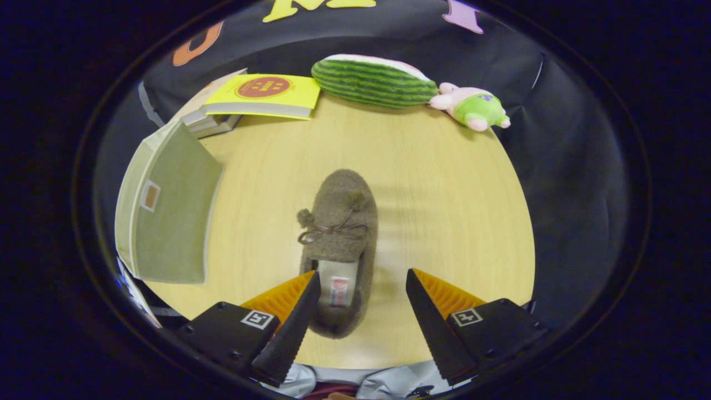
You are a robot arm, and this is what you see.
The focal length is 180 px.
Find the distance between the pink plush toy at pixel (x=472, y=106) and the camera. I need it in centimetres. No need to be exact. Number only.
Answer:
29
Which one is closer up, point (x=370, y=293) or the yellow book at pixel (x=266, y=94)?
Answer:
point (x=370, y=293)
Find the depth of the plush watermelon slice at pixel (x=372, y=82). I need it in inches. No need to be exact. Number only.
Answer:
11
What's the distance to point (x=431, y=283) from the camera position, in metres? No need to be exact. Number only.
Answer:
0.12
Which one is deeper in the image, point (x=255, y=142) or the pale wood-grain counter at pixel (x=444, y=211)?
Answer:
point (x=255, y=142)
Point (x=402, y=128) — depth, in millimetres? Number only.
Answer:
354
